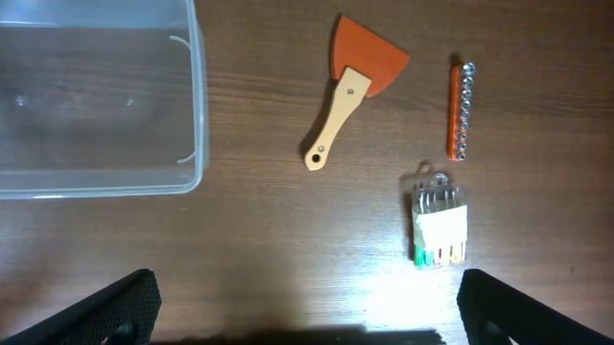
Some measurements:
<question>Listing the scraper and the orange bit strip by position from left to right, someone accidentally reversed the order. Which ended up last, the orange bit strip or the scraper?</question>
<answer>the scraper</answer>
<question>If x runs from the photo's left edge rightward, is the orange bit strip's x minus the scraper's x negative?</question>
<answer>no</answer>
